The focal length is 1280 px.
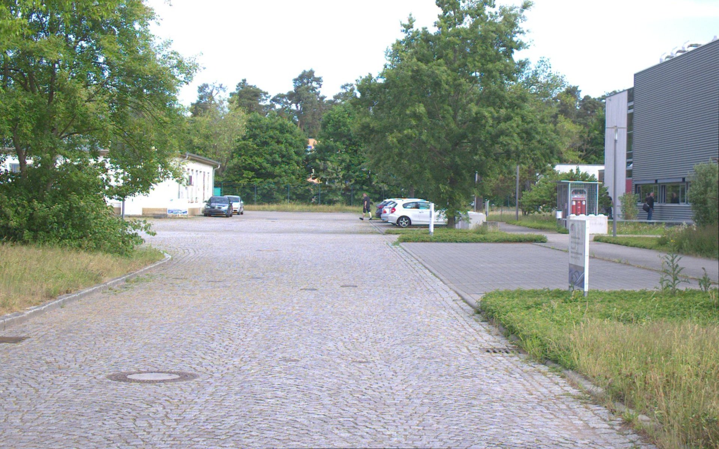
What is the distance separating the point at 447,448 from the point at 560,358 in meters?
4.76

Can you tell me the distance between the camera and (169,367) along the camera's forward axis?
466 inches

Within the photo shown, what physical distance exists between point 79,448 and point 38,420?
1132 mm

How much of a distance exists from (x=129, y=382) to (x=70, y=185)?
16915mm

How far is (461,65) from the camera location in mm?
55187

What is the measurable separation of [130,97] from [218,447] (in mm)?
21131

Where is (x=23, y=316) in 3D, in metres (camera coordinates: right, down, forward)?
(-4.12, 1.18, 15.86)

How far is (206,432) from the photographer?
8.61 m

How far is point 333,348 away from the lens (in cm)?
1364

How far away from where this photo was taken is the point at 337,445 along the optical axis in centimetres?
812

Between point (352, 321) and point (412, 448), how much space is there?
339 inches

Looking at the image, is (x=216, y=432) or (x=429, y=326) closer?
(x=216, y=432)

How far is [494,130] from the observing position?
52781 millimetres

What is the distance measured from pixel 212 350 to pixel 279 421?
4381mm

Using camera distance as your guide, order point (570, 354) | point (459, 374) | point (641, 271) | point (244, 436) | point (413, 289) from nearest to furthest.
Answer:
point (244, 436), point (459, 374), point (570, 354), point (413, 289), point (641, 271)

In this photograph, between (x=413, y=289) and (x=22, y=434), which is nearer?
(x=22, y=434)

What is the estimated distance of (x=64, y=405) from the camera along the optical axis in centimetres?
988

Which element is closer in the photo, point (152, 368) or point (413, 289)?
point (152, 368)

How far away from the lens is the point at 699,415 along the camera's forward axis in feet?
26.1

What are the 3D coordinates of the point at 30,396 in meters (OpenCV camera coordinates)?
(-2.59, 1.39, 10.16)

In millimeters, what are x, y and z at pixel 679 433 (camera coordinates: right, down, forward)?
(2029, 1334, 8074)

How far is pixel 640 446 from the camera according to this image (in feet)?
27.1

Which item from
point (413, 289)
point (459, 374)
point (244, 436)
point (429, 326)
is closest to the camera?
point (244, 436)
